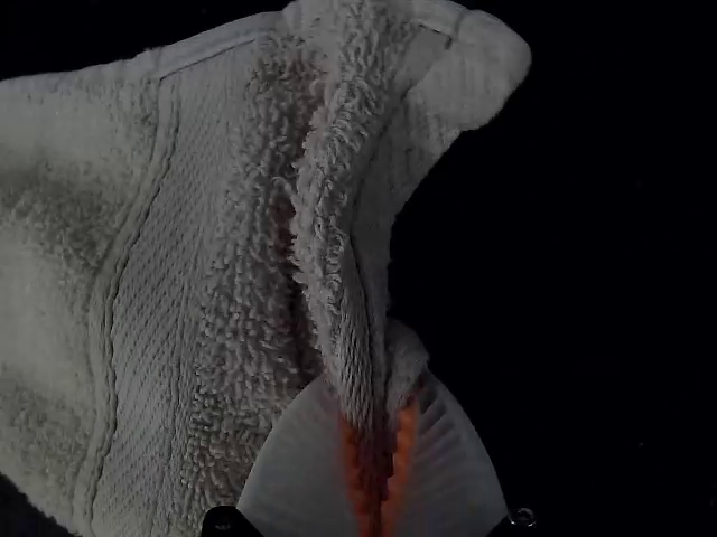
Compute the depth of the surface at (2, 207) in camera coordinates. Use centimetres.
About 14.8 centimetres.

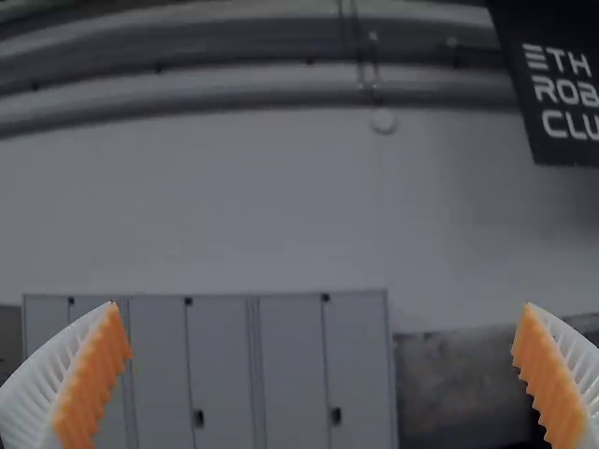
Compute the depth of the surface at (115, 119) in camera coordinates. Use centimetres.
About 374.1 centimetres.

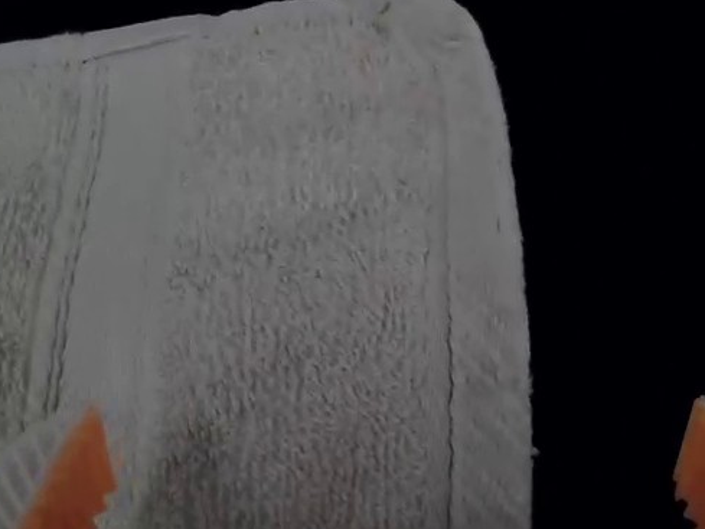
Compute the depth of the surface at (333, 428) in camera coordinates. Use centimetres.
About 12.9 centimetres.

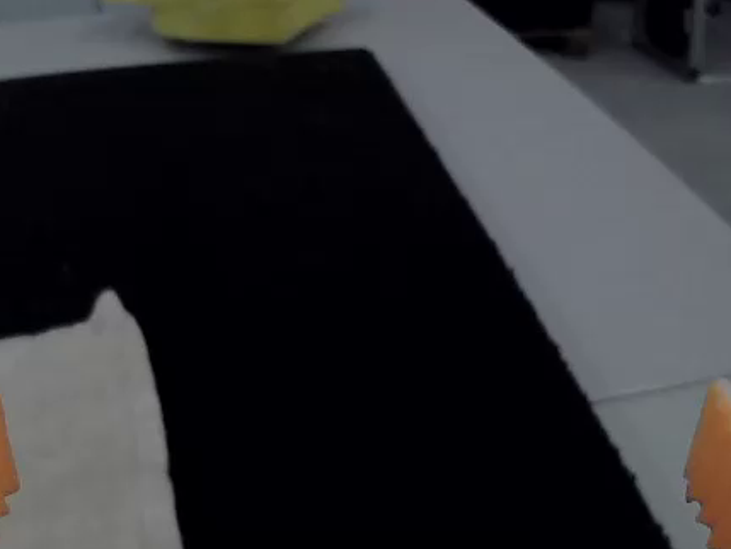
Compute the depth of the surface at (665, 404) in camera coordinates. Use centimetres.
About 44.1 centimetres.

